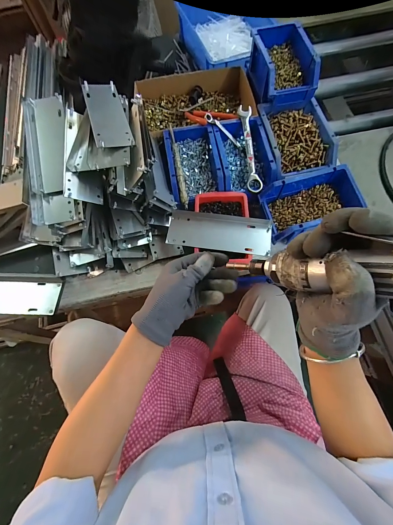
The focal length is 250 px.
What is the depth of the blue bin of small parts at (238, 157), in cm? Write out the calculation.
Opposite edges: (224, 122), (248, 195)
True span ≈ 15.8 cm
Span in pixels = √((248 - 224)² + (195 - 122)²) = 77 px
Distance from the camera = focal length × true span / span in pixels = 250 × 15.8 / 77 = 51.3 cm
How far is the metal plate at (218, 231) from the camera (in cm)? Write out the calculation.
Opposite edges: (169, 224), (271, 241)
True span ≈ 18.4 cm
Span in pixels = √((271 - 169)² + (241 - 224)²) = 103 px
Distance from the camera = focal length × true span / span in pixels = 250 × 18.4 / 103 = 44.7 cm
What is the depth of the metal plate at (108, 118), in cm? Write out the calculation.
Opposite edges: (99, 85), (116, 147)
True span ≈ 11.5 cm
Span in pixels = √((116 - 99)² + (147 - 85)²) = 64 px
Distance from the camera = focal length × true span / span in pixels = 250 × 11.5 / 64 = 44.9 cm
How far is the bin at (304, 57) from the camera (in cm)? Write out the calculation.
Opposite edges: (295, 23), (295, 108)
True span ≈ 17.9 cm
Span in pixels = 108 - 23 = 85 px
Distance from the camera = focal length × true span / span in pixels = 250 × 17.9 / 85 = 52.6 cm
